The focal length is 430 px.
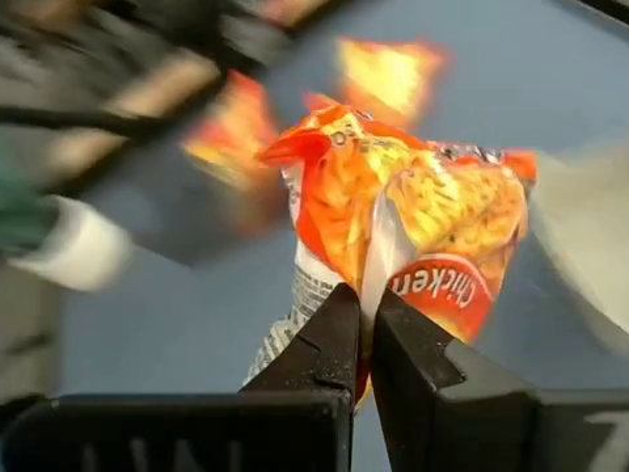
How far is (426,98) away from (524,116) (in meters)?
0.11

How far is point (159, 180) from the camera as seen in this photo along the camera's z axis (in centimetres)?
60.0

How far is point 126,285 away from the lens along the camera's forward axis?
1.721 feet

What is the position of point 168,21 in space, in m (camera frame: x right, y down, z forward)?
(-0.183, -0.269, 0.540)

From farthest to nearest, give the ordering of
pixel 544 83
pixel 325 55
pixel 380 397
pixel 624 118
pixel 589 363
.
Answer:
pixel 325 55 → pixel 544 83 → pixel 624 118 → pixel 589 363 → pixel 380 397

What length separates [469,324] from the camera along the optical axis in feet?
0.39

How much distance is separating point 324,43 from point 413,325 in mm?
588

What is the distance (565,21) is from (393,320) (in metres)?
0.48

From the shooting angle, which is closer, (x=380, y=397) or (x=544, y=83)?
(x=380, y=397)

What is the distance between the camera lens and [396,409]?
0.245ft

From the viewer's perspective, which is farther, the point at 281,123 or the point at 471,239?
the point at 281,123

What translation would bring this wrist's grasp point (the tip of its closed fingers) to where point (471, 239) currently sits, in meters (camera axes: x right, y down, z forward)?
(0.028, -0.018, 0.006)

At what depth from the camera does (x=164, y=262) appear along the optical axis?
0.51 meters

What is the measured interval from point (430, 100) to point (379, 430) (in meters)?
0.33

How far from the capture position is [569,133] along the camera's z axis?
1.198ft

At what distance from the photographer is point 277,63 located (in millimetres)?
619

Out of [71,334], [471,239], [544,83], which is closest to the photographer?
[471,239]

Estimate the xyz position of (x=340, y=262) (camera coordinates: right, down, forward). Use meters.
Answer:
(0.006, 0.007, 0.105)

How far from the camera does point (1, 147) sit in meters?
0.46

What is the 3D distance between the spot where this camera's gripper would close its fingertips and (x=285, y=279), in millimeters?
318

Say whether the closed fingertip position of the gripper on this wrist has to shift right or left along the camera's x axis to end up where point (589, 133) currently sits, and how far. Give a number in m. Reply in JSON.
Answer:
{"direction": "right", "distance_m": 0.223}

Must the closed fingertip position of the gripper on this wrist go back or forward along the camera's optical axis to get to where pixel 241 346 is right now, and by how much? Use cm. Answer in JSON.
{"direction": "forward", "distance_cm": 29.8}

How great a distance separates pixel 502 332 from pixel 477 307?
220 millimetres

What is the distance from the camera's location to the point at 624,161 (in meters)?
0.33

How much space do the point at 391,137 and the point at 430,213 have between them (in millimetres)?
26

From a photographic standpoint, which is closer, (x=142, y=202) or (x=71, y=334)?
(x=71, y=334)

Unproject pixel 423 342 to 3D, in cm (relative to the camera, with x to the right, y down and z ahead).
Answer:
(1.9, 1.8, 7.2)
